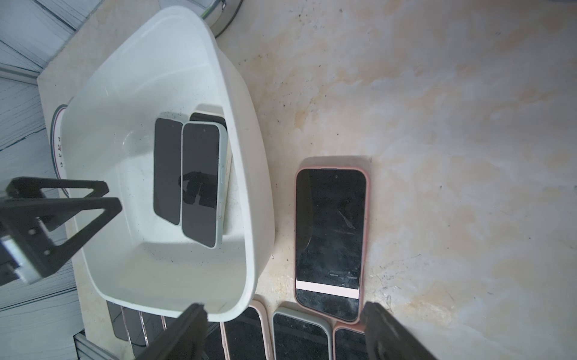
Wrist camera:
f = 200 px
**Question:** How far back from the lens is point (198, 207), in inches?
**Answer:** 10.6

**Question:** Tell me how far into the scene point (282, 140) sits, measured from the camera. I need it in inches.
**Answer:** 9.0

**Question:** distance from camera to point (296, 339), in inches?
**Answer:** 9.5

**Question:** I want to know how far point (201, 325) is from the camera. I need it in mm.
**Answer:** 83

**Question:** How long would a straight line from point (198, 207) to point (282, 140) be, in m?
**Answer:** 0.140

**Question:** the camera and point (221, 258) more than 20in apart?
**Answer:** no

